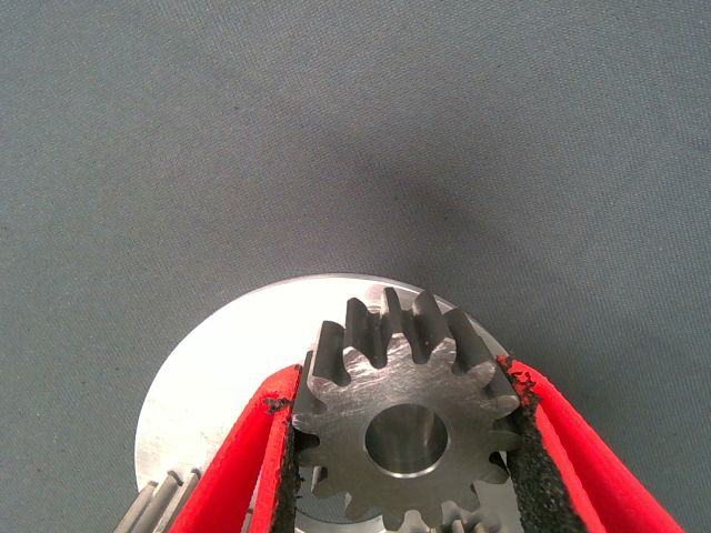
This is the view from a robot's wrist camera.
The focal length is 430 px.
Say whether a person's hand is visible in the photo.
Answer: No, none is visible.
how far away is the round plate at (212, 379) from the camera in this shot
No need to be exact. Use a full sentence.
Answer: The range from the camera to the round plate at (212, 379) is 135 millimetres.
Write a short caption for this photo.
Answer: Red gripper holding a metal gear
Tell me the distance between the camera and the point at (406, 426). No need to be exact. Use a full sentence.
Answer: The estimated depth of the point at (406, 426) from the camera is 81 millimetres.
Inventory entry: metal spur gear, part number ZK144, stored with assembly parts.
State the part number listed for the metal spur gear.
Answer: ZK144
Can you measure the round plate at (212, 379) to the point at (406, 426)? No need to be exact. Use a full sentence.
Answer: The Euclidean distance from the round plate at (212, 379) to the point at (406, 426) measures 78 millimetres.
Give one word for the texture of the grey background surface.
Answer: Woven
